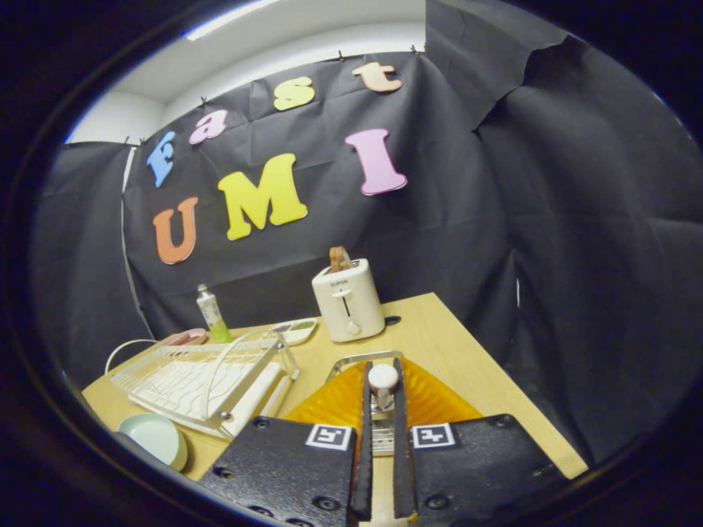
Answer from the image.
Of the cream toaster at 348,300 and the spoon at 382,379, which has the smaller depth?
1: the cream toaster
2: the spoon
2
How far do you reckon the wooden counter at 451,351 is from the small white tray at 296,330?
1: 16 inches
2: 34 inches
1
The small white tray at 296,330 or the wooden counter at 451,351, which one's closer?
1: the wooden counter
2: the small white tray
1
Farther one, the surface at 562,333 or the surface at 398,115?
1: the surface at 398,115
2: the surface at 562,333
1
